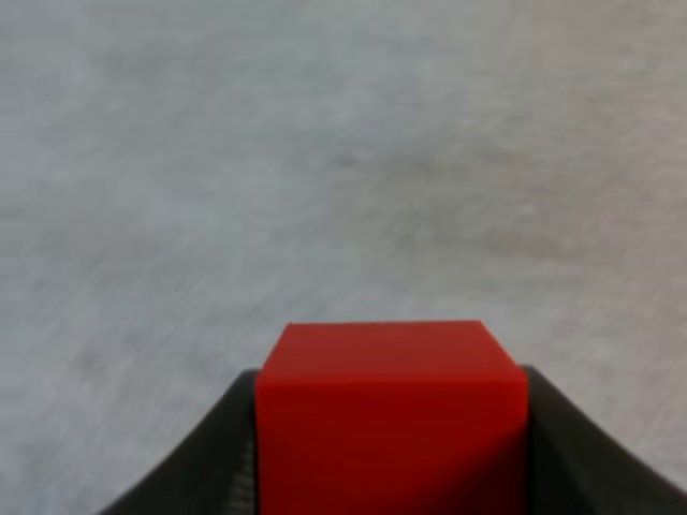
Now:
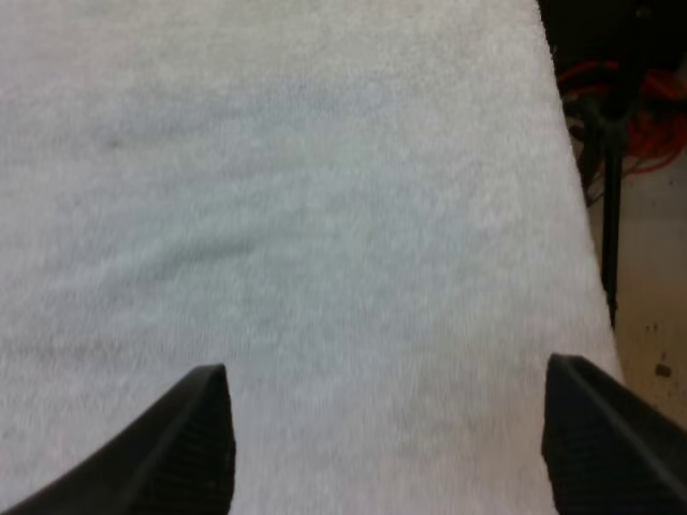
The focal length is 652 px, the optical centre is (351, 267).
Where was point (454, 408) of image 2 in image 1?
out of view
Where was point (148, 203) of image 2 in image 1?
[391, 254]
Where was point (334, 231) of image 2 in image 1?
[611, 360]
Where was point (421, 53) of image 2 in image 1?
out of view
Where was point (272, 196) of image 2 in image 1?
[545, 290]
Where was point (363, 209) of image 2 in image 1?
[655, 342]
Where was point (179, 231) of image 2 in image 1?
[422, 304]
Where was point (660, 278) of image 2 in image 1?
out of view
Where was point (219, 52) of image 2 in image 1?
[523, 51]
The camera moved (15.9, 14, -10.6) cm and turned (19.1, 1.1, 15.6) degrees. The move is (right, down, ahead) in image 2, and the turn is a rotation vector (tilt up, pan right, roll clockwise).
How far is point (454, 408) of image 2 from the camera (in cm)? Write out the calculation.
Same point in image 1: out of view, so can't triangulate
Depth by eye: about 36.9 cm
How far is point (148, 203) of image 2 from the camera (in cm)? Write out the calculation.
Same point in image 1: (391, 254)
Lens distortion: small
With the camera's turn undone = (391, 254) rotated by (-19.1, -1.1, -15.6) degrees = (405, 466)
Disparity in y = 466 - 203 = 263 px
Pixels from centre = 466 - 267 = 199 px
Depth = (focal length * move down - pixels from centre * move ahead) / disparity = (652 * 14 - 199 * (-10.6)) / 263 = (9128 - (-2109.4)) / 263 = 11237.4 / 263 = 42.7 cm
